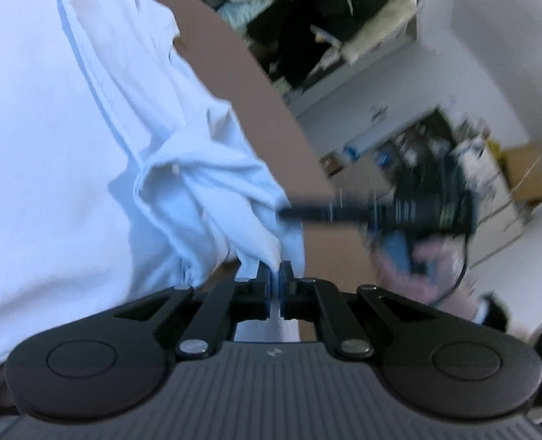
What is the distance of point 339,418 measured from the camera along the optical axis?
43 mm

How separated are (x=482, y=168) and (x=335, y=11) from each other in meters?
2.95

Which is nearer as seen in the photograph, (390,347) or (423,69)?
(390,347)

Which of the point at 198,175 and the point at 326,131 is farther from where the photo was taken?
the point at 326,131

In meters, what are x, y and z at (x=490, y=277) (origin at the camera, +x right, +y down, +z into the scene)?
(3.028, 0.815, 2.843)

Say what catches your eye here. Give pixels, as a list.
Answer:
- round brown table (269, 97)
- white T-shirt (66, 141)

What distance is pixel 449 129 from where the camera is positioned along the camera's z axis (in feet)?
9.61

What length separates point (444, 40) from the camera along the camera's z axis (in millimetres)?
2774

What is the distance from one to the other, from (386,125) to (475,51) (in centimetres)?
197.8

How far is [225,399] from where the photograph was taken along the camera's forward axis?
0.157 feet

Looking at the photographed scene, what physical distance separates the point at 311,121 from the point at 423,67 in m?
1.86

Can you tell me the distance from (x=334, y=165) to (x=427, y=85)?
1802mm

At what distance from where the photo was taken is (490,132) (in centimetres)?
269.5

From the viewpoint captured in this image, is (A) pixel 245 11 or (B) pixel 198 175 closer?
(B) pixel 198 175

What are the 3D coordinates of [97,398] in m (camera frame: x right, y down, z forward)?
(-0.037, 0.039, 0.041)

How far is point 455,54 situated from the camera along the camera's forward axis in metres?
2.75

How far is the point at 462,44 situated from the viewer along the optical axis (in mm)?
2670

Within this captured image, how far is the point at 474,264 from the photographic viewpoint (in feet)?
9.67
